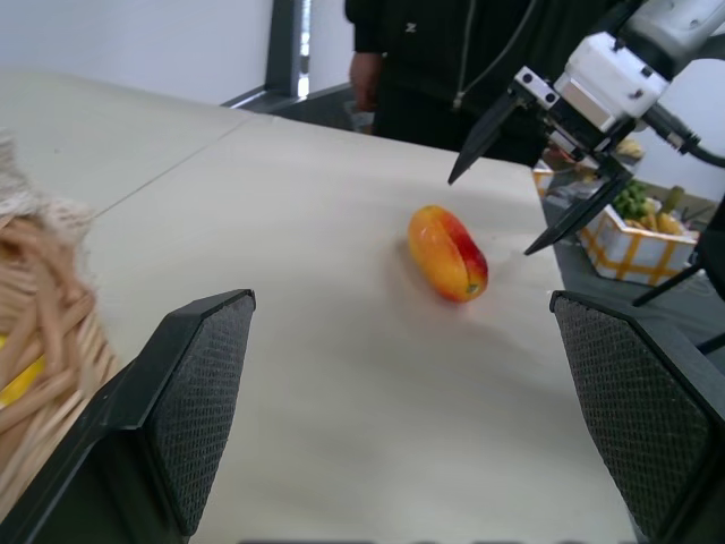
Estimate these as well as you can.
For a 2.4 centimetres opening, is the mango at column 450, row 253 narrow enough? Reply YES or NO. NO
